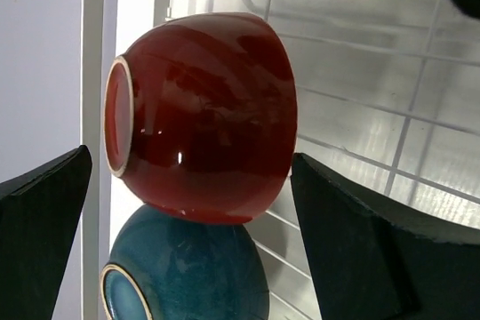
### Out of the red-outside bowl at <200, 100> and the blue-glazed bowl at <176, 274>, which is closer to where the gripper's fingertips are?
The red-outside bowl.

### Is the end effector offset to the right relative to the dish rack at <389, 63>? True or false?
False.

### For reaching the dish rack at <389, 63>, does the blue-glazed bowl at <176, 274> go up or down in the picture?
Up.

